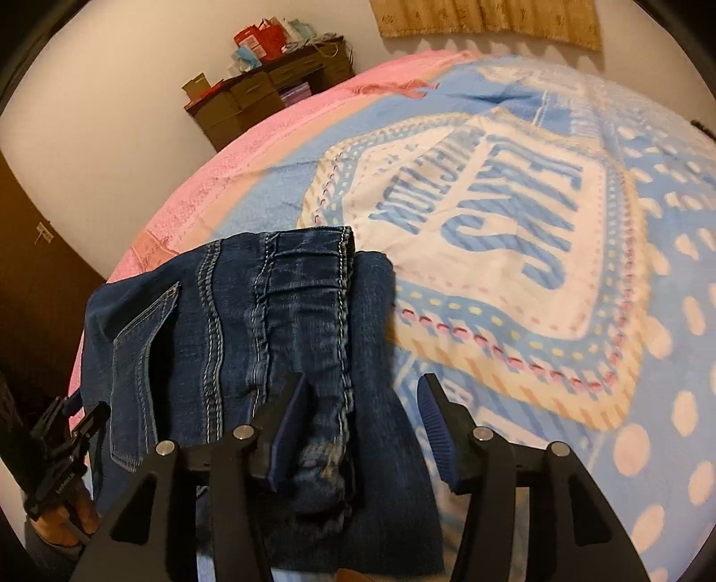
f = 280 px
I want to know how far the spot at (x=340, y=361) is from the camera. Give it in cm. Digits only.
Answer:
12.7
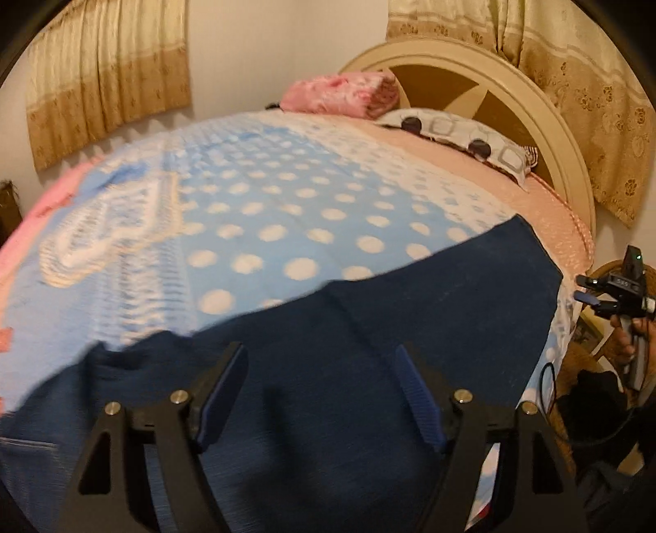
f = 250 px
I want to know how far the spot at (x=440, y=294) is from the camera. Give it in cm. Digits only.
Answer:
23.0
